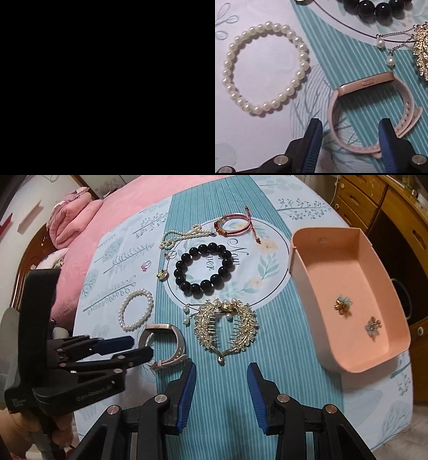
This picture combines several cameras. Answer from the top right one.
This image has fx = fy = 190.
lens-to-point (372,13) distance (metres)	0.154
point (248,103) camera depth (metres)	0.148
point (296,104) to point (398,151) straight line (metres)	0.087
depth to point (332,77) (metres)	0.153
